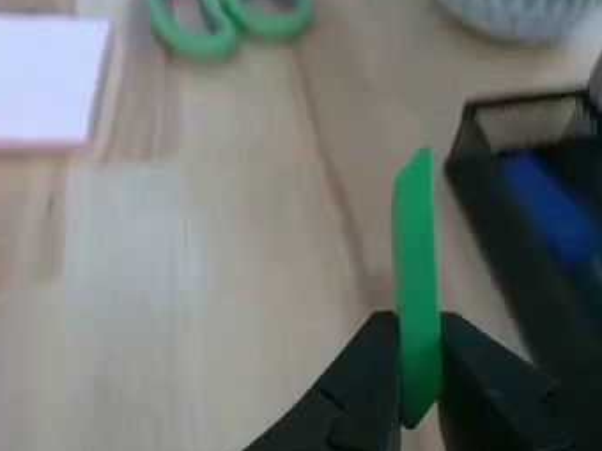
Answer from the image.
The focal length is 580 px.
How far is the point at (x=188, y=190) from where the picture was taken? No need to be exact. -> 23 cm.
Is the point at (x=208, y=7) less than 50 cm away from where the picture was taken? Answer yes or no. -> Yes.
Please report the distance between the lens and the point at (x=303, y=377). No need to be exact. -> 18 cm.
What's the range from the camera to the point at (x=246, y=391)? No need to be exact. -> 18 cm.
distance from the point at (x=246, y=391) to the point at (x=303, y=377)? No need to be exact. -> 2 cm.
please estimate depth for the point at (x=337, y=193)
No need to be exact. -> 23 cm.
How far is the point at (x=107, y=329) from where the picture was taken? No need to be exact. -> 19 cm.
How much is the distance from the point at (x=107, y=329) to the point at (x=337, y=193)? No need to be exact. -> 10 cm.
